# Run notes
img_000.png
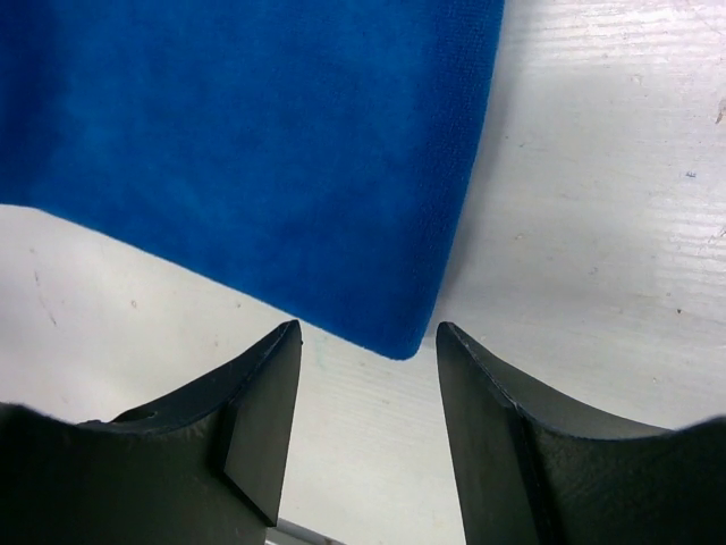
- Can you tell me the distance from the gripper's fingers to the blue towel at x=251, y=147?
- Around 9.9 cm, I'd say.
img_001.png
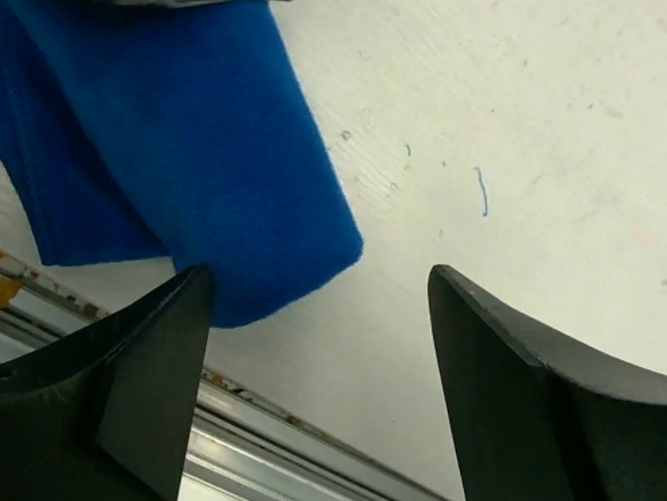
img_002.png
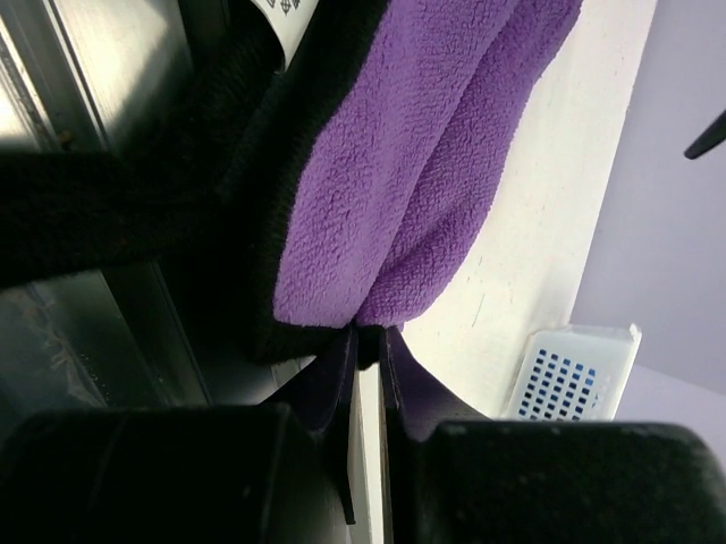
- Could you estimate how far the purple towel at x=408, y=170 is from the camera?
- Depth: 13.1 cm.
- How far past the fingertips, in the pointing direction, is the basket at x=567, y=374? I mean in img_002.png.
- 14.4 cm or so.
